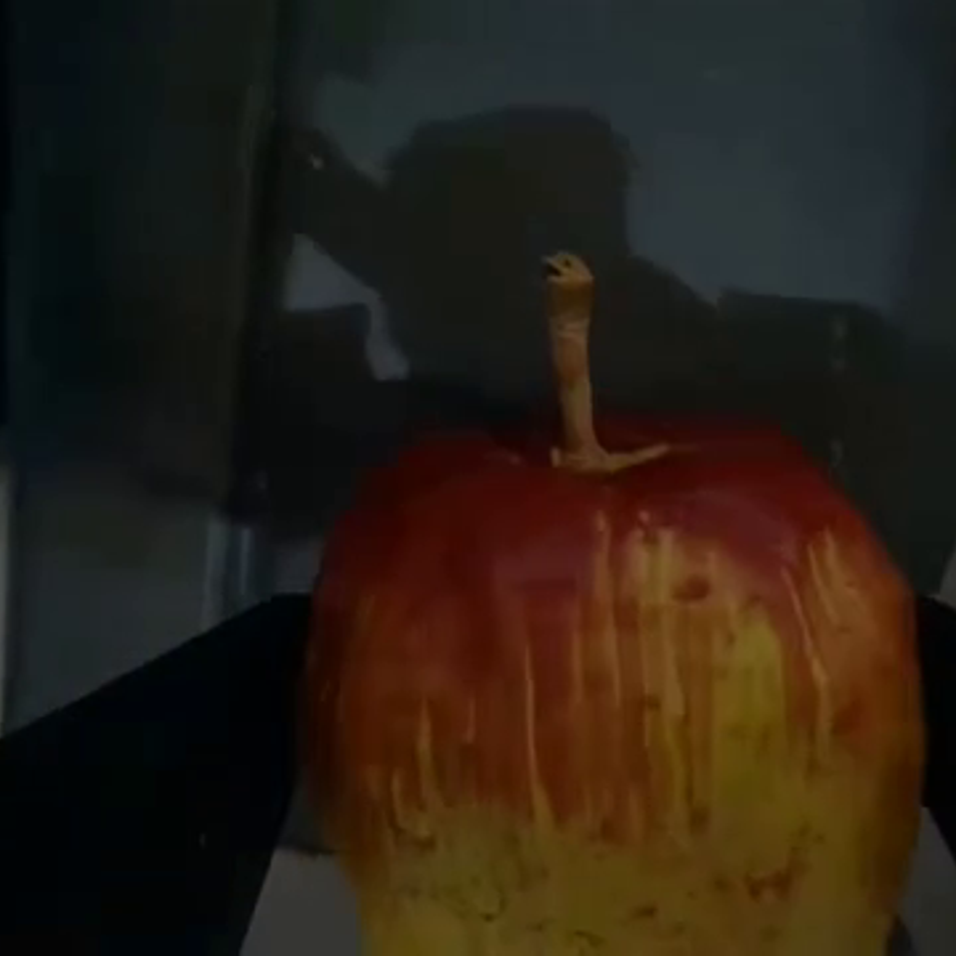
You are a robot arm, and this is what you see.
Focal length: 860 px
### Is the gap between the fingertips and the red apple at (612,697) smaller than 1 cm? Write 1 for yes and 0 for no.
0

